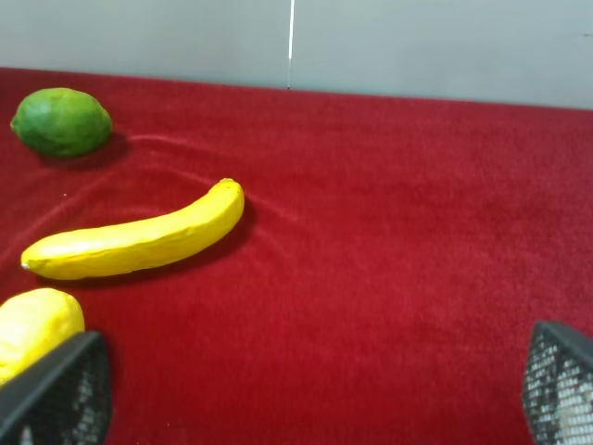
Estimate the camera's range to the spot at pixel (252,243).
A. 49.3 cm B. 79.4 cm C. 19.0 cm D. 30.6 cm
A. 49.3 cm
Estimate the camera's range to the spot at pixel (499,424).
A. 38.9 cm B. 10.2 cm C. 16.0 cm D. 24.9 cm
A. 38.9 cm
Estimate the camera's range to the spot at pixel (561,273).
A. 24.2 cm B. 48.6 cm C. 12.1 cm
B. 48.6 cm
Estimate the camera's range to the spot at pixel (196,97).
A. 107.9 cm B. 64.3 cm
B. 64.3 cm
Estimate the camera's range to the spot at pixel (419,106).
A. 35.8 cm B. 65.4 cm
B. 65.4 cm
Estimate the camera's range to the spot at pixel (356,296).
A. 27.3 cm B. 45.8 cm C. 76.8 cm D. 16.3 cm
B. 45.8 cm
